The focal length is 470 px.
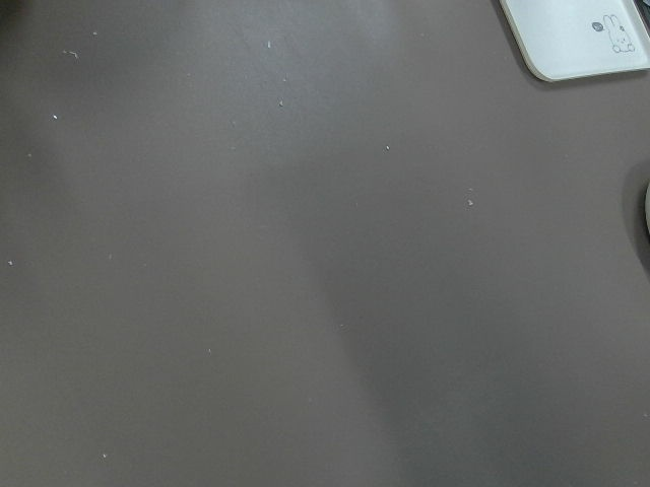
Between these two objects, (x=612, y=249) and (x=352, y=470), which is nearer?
(x=352, y=470)

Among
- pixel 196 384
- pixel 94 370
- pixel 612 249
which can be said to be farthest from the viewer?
pixel 612 249

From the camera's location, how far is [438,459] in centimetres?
41.0

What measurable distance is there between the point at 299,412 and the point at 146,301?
143mm

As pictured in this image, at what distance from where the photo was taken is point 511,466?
44.0 centimetres

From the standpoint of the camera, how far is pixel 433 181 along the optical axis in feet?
1.595

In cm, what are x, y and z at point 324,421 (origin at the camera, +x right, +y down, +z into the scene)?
(-0.1, 13.9, 37.5)

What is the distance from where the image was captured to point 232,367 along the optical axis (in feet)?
1.162

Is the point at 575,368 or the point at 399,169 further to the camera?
the point at 575,368

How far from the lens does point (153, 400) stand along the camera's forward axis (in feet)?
1.071

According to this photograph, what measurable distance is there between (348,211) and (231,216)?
0.110m

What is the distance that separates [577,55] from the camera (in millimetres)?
651

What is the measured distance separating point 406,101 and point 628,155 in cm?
36.6

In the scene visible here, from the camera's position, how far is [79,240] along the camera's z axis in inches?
13.04

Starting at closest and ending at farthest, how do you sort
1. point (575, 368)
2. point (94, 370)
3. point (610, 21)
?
point (94, 370) < point (575, 368) < point (610, 21)

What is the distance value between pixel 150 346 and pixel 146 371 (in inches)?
0.69

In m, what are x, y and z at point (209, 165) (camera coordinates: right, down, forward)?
(-0.095, -0.066, 0.386)

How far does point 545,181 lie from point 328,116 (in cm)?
28.6

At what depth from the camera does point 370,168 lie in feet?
1.494

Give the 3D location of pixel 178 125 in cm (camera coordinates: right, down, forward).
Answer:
(-11.9, -9.8, 38.3)

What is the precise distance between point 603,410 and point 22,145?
0.598 m

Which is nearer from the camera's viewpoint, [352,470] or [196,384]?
[196,384]

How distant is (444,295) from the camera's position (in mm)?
456
